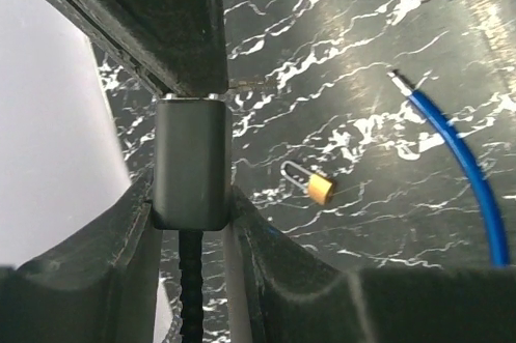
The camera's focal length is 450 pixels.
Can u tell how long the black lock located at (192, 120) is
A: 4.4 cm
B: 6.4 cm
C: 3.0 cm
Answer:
C: 3.0 cm
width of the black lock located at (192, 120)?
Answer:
1.7 cm
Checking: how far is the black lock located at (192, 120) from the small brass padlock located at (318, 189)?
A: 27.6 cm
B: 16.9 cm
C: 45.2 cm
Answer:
C: 45.2 cm
